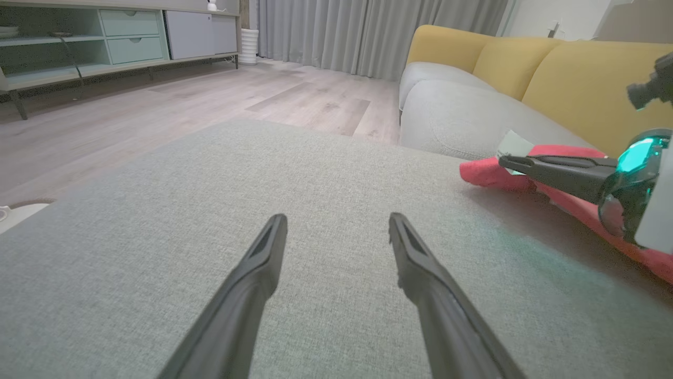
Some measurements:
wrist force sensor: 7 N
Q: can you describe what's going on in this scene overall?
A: this looks like a living room with a pale wood floor, a yellow and grey sofa and a low cabinet along the left side. a grey fabric surface fills the foreground, with two dark gripper fingers reaching over it. on the right, another robot gripper is at a piece of red cloth.
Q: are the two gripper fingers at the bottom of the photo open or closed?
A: they're open, with a clear gap between them.
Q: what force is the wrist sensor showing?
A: 7 N
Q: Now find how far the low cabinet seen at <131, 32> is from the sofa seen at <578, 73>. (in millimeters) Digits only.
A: 2347
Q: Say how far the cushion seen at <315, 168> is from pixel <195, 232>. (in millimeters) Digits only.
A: 156
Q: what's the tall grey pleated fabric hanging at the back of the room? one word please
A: curtain
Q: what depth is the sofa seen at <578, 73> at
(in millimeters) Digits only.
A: 979
